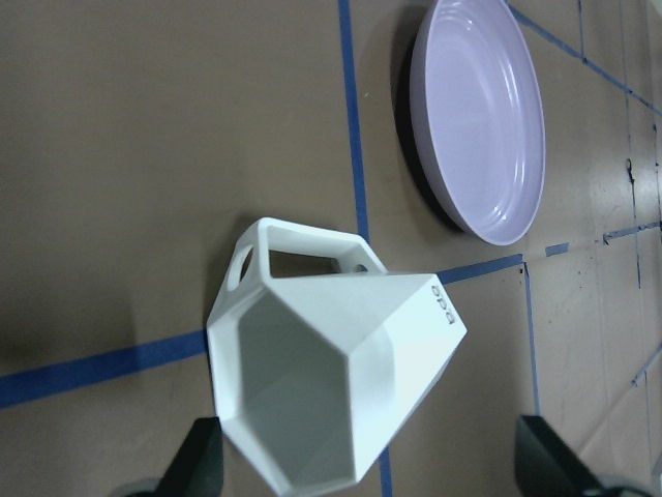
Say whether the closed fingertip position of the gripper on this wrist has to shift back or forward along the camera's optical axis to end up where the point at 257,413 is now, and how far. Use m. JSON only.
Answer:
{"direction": "forward", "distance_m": 0.033}

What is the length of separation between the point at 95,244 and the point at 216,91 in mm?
87

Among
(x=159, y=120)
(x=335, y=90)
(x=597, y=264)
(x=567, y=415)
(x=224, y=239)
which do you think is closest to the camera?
(x=159, y=120)

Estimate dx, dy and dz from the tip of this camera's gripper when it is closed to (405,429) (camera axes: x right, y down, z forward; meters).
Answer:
(0.033, 0.057, 0.145)

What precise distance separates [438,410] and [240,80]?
25.0 cm

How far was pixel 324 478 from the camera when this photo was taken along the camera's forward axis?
171 millimetres

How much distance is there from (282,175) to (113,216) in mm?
87

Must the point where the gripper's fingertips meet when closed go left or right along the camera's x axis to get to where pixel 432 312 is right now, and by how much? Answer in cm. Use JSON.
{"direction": "right", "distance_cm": 3.4}

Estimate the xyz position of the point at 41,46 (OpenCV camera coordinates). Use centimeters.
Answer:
(-10.0, -6.9, 16.3)

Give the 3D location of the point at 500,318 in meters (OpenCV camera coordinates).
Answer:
(0.142, 0.061, 0.412)

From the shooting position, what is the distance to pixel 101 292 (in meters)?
0.17

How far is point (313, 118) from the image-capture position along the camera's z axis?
25.8 cm

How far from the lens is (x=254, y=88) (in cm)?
22.9

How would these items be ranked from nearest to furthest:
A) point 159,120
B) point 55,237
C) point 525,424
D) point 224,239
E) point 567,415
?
1. point 525,424
2. point 55,237
3. point 159,120
4. point 224,239
5. point 567,415

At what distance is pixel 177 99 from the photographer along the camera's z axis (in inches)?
7.84

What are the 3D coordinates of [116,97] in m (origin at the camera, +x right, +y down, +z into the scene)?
(-0.083, -0.057, 0.181)

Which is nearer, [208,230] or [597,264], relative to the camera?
[208,230]

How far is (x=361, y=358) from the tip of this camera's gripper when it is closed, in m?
0.02

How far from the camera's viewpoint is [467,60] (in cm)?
38.0

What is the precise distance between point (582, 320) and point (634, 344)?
10.86 inches

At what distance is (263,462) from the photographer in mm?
194

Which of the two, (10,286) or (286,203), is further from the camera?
(286,203)

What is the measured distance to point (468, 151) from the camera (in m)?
0.37

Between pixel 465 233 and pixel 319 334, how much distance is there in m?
0.24

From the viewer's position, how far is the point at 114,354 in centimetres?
17.5

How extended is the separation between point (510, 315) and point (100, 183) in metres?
0.36

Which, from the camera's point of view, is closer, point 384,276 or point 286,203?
point 384,276
